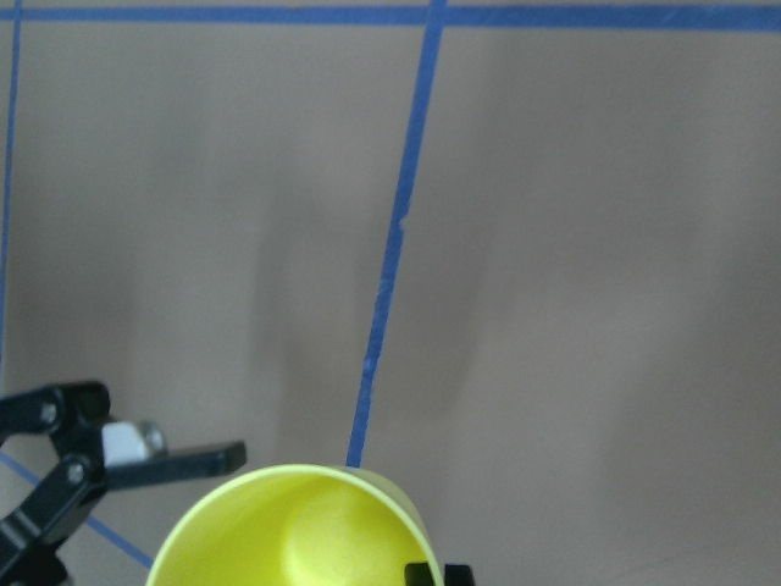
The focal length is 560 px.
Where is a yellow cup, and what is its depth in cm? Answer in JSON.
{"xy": [294, 524], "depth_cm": 19.9}
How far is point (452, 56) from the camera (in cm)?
28.3
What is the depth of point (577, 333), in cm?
26.2
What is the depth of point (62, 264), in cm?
46.6
